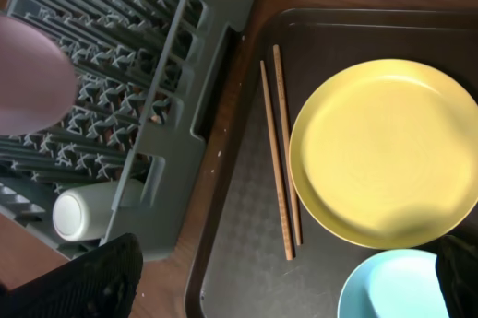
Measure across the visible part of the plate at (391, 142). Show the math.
Real size ≈ 18.7 cm
Edges: (389, 59), (389, 248)
Size in pixels = 248 − 59 = 189 px
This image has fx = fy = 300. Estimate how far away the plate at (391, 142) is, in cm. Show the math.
Distance from the camera = focal length × real size / size in pixels = 300 × 18.7 / 189 = 29.7 cm
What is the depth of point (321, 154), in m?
0.331
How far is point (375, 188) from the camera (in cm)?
30.4
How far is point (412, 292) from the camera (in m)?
0.273
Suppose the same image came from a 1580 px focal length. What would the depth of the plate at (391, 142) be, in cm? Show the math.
Distance from the camera = focal length × real size / size in pixels = 1580 × 18.7 / 189 = 156.3 cm
